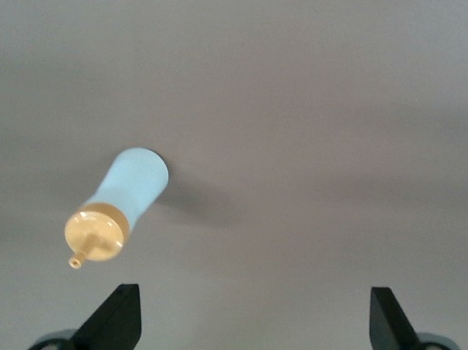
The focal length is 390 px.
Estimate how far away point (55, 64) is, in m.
0.458
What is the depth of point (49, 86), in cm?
46.6
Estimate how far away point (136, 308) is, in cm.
14.8
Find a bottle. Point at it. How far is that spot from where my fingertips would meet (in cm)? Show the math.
Where the fingertips would meet: pixel (258, 295), depth ≈ 16.4 cm
Bottle: pixel (97, 231), depth ≈ 35.5 cm
Forward = object depth - fingertip depth = 35.5 - 16.4 = 19.1 cm
Right of the fingertips ≈ -15.9 cm
Down from the fingertips ≈ 1.2 cm
Total distance = √(forward² + right² + down²) = √(19.1² + (-15.9)² + 1.2²) = 24.9 cm
